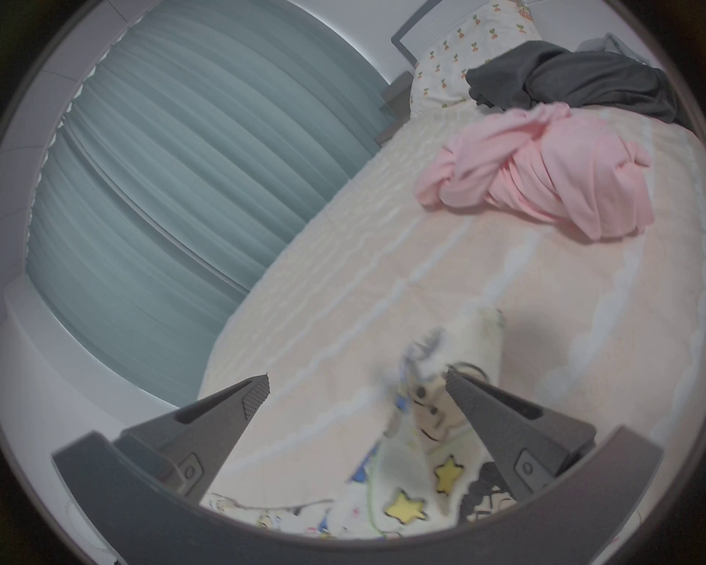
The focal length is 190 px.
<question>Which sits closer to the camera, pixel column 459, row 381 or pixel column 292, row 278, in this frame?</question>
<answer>Pixel column 459, row 381</answer>
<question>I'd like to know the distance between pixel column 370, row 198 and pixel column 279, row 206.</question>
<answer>0.791 meters</answer>
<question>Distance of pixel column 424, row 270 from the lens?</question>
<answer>0.187 meters</answer>
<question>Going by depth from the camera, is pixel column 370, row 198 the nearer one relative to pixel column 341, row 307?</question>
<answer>Nope</answer>
